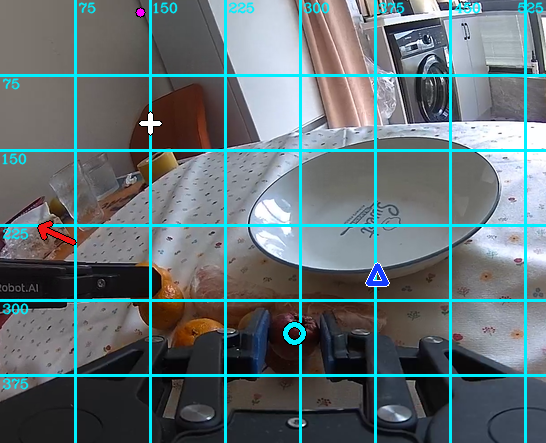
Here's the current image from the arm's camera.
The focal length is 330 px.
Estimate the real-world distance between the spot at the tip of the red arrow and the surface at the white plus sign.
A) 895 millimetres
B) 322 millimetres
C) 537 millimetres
A) 895 millimetres
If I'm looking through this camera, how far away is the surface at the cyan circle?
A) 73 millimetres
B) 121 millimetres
B) 121 millimetres
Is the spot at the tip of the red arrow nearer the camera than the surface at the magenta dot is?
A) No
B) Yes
B) Yes
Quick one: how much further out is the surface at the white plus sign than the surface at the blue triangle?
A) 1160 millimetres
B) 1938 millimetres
A) 1160 millimetres
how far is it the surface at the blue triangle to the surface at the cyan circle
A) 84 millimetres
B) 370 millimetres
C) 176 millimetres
A) 84 millimetres
